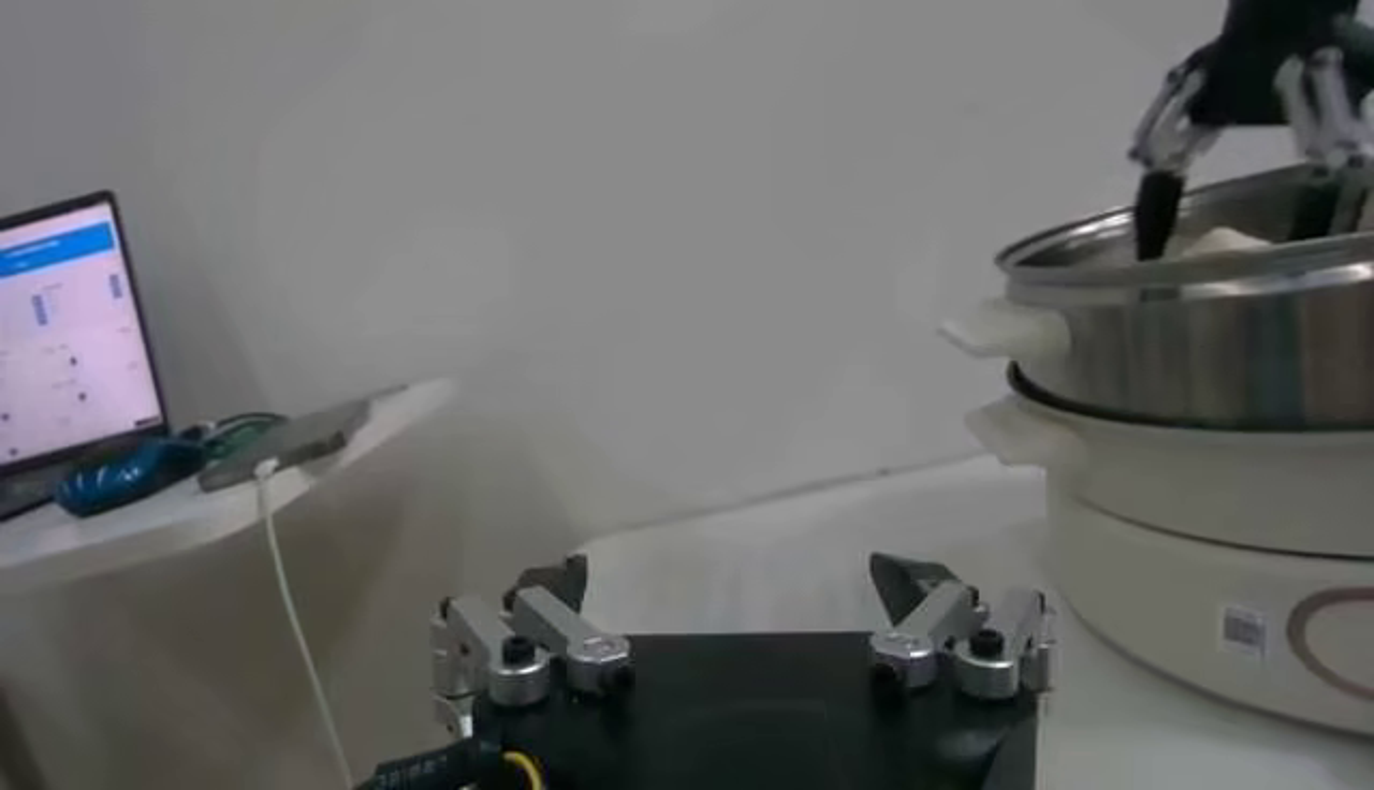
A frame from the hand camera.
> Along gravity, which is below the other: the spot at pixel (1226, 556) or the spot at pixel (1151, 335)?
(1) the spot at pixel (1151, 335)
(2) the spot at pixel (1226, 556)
2
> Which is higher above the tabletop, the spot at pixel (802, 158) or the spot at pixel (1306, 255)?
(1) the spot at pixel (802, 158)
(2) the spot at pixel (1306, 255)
1
